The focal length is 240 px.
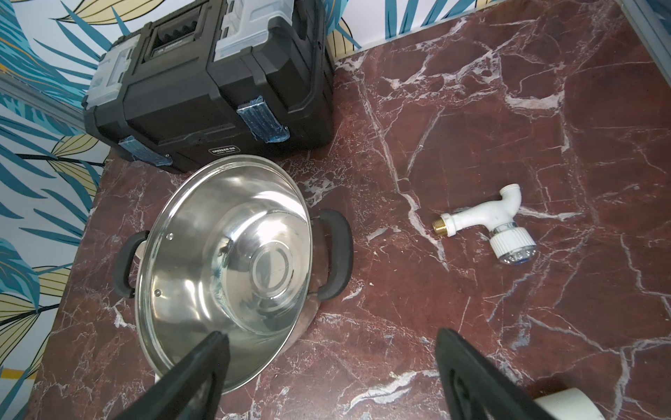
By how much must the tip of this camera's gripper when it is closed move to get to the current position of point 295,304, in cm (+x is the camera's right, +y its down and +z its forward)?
(-5.2, 8.7, 25.8)

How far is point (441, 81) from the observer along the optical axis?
0.383 metres

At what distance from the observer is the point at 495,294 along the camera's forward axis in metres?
0.276

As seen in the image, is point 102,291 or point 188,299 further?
point 102,291

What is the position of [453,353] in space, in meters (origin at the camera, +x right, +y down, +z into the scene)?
(0.042, 0.047, 0.080)

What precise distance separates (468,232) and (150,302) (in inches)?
16.83

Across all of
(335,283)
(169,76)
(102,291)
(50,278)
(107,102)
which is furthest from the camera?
(50,278)

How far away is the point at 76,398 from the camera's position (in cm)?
44.9

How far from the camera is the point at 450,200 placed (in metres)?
0.324

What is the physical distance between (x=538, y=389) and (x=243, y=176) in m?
0.412

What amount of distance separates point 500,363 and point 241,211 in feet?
1.284

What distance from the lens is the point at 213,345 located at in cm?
9.0

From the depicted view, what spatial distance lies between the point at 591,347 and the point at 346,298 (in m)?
0.260

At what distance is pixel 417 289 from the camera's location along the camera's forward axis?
0.305 meters

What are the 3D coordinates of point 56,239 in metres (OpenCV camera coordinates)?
(-0.702, 0.081, 0.604)

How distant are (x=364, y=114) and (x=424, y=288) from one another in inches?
11.05

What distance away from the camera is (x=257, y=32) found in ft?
0.928

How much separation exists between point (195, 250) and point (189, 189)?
0.316ft

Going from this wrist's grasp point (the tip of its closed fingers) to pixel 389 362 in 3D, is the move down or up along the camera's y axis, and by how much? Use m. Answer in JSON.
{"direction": "down", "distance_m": 0.130}

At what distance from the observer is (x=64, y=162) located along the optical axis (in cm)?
63.6

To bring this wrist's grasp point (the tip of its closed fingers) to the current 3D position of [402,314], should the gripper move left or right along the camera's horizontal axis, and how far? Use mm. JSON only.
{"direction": "right", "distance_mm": 93}

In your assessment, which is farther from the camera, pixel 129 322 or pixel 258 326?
pixel 129 322

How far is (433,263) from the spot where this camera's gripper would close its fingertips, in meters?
0.253

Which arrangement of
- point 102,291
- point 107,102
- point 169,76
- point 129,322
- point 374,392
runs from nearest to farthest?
1. point 374,392
2. point 169,76
3. point 107,102
4. point 129,322
5. point 102,291

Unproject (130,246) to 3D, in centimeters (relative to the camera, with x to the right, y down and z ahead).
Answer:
(-28.5, 5.3, 33.6)

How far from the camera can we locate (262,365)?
22.9 centimetres

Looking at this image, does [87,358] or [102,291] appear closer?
[87,358]
